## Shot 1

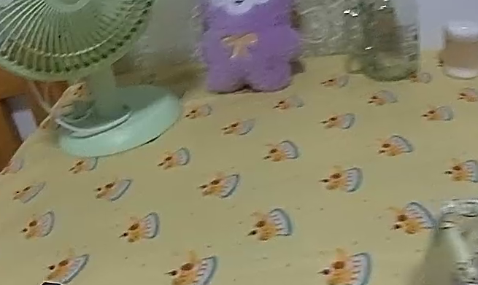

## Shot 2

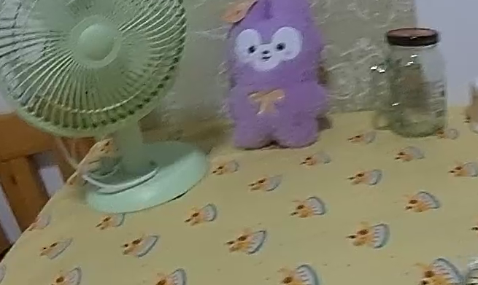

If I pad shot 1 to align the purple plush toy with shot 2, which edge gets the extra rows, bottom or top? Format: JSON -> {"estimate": "top"}
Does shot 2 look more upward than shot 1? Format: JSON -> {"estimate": "yes"}
